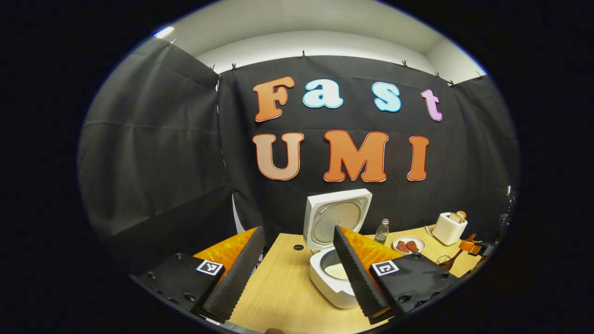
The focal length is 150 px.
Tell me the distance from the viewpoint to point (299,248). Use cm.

70.1

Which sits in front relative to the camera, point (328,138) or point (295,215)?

point (328,138)

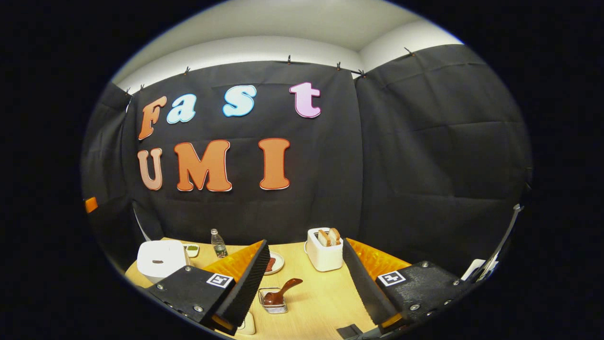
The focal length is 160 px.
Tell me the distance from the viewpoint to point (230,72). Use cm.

71.1

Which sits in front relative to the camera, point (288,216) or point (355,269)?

point (355,269)

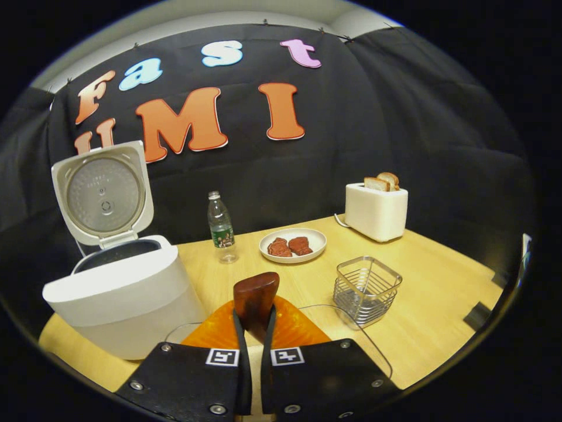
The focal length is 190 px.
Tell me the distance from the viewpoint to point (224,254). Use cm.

50.1

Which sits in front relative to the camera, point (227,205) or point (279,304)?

point (279,304)

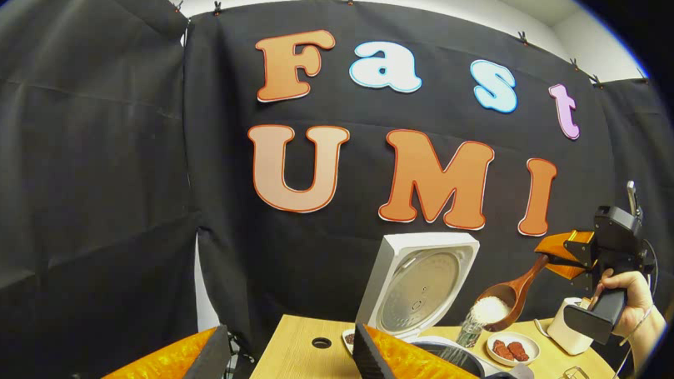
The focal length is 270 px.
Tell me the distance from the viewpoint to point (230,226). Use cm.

91.6

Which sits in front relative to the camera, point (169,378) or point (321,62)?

point (169,378)

